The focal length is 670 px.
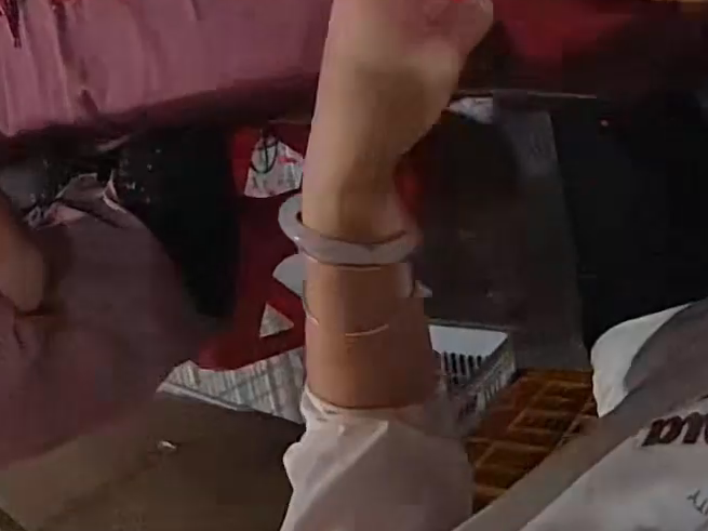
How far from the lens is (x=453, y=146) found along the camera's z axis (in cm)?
117.2

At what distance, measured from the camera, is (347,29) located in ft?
0.820

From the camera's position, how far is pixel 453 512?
0.993ft

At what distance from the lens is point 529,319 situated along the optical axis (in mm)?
1279

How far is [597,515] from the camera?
0.243m

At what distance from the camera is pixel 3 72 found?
0.657m

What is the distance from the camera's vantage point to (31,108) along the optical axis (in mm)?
629

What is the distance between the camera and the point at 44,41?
1.915ft

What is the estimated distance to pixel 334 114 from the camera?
0.259 m
